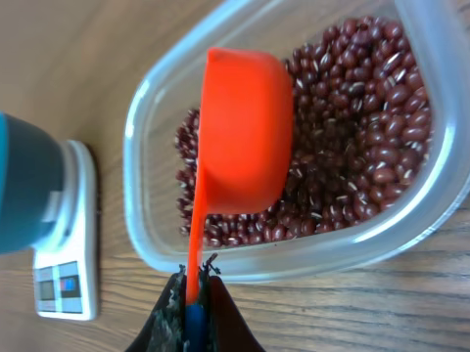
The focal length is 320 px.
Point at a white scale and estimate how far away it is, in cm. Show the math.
Position in the image: (66, 260)
Endpoints: (63, 142), (65, 318)
Size in the image = sqrt((65 - 63)^2 + (318 - 142)^2) = 176 px
Actual size ≈ 20.4 cm
Distance = focal length * actual size / size in the image = 320 * 20.4 / 176 = 37.1 cm
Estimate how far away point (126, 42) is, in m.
0.384
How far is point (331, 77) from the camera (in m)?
0.145
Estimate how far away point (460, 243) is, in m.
0.129
